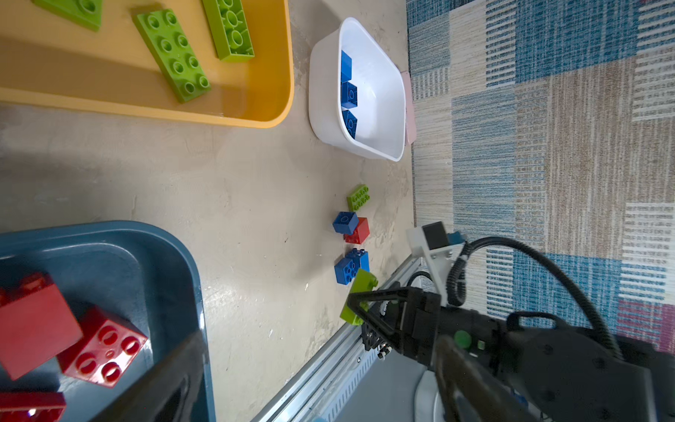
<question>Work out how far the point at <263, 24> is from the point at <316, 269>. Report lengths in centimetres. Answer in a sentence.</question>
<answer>Measured in 3D, the distance from the point at <263, 24> to the point at <316, 269> is 29.8cm.</answer>
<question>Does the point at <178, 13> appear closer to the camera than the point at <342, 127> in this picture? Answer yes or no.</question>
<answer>yes</answer>
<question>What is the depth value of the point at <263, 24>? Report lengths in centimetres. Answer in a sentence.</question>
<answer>Relative to the camera, the point at <263, 24> sits at a depth of 25.4cm.</answer>
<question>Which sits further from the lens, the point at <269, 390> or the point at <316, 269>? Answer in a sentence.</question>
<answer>Looking at the point at <316, 269> and the point at <269, 390>, the one further back is the point at <316, 269>.</answer>
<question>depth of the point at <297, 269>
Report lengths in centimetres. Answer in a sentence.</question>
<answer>Looking through the camera, the point at <297, 269> is about 34.5cm away.</answer>
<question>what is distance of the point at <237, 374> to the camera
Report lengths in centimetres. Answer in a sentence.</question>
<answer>The distance between the lens and the point at <237, 374> is 27.3cm.</answer>
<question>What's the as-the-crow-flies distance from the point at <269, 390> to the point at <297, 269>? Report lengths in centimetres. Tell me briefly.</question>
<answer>The point at <269, 390> and the point at <297, 269> are 14.3cm apart.</answer>
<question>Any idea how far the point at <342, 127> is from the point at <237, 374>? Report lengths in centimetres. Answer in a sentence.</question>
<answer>The distance of the point at <342, 127> from the point at <237, 374> is about 30.6cm.</answer>
